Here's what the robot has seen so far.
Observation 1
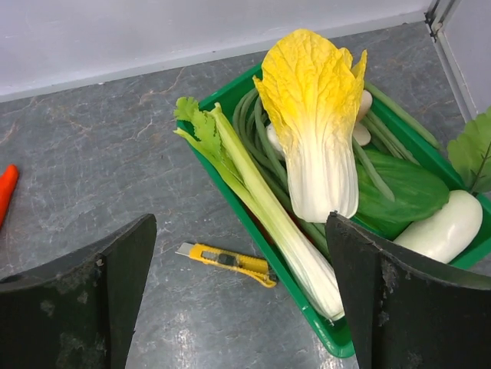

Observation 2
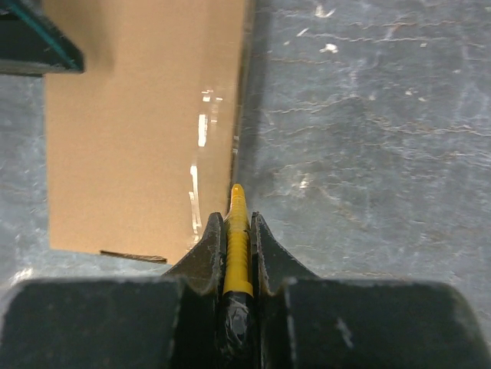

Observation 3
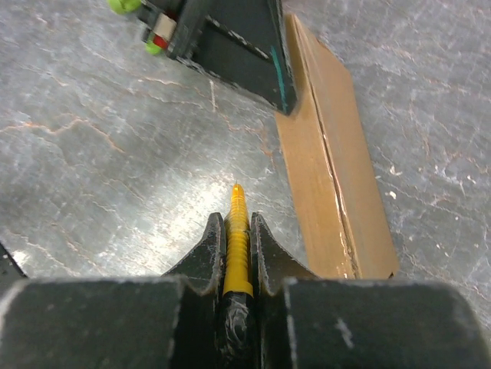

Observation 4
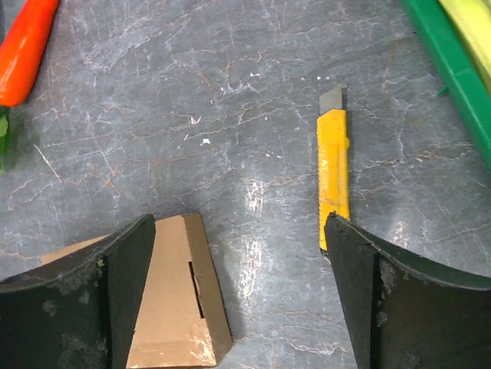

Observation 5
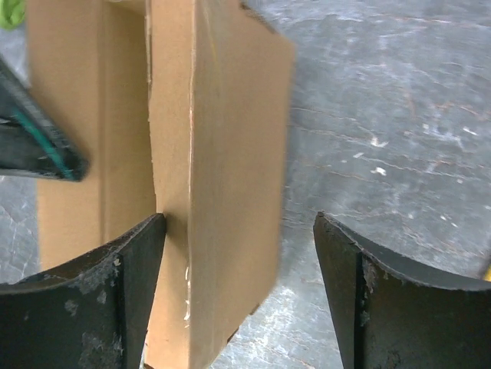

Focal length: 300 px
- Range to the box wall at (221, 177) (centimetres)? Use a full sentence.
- The box wall at (221, 177) lies at roughly 16.1cm from the camera.
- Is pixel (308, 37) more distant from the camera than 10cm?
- yes
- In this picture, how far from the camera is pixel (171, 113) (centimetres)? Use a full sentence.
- Pixel (171, 113) sits 14.1cm from the camera.
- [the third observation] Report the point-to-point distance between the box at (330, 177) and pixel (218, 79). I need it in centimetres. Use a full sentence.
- The vector from the box at (330, 177) to pixel (218, 79) has a length of 8.6cm.
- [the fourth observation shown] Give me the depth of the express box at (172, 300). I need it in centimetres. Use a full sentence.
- Along the camera's viewing axis, the express box at (172, 300) is 26.9cm out.
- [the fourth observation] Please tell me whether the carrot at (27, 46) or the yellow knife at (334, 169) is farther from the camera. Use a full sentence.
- Ranking the carrot at (27, 46) and the yellow knife at (334, 169) by depth, the farther comes out as the carrot.
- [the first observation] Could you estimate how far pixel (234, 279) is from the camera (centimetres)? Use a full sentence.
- The camera's distance to pixel (234, 279) comes out to 41.2cm.
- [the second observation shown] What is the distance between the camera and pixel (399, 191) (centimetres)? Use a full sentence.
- Pixel (399, 191) has a depth from the camera of 22.7cm.
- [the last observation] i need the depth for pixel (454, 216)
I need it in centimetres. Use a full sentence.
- The z-distance from the camera to pixel (454, 216) is 24.8cm.
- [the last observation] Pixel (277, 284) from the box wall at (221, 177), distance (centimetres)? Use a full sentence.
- Pixel (277, 284) and the box wall at (221, 177) are 15.4cm apart.
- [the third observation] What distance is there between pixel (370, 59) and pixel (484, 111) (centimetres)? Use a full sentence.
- The estimated distance from pixel (484, 111) to pixel (370, 59) is 12.6cm.
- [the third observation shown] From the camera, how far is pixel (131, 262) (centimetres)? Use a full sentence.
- Pixel (131, 262) is at a depth of 33.2cm.
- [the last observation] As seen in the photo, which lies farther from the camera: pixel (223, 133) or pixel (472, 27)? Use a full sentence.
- Given pixel (223, 133) and pixel (472, 27), the farther one from the lens is pixel (472, 27).
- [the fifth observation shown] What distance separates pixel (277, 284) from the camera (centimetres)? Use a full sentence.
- Seen from the camera, pixel (277, 284) lies at a depth of 27.5cm.
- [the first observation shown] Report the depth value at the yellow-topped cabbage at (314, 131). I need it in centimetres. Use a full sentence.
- The image puts the yellow-topped cabbage at (314, 131) at a depth of 32.2cm.
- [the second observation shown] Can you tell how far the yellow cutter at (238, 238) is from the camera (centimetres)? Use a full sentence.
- Seen from the camera, the yellow cutter at (238, 238) lies at a depth of 11.9cm.
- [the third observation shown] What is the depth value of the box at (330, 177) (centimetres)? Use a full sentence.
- The box at (330, 177) appears at a camera distance of 18.2cm.
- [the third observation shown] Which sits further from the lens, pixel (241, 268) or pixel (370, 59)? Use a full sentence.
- For pixel (370, 59) versus pixel (241, 268), the deeper object is pixel (370, 59).
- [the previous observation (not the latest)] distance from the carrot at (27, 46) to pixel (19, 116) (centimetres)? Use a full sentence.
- Measured in 3D, the distance from the carrot at (27, 46) to pixel (19, 116) is 9.6cm.
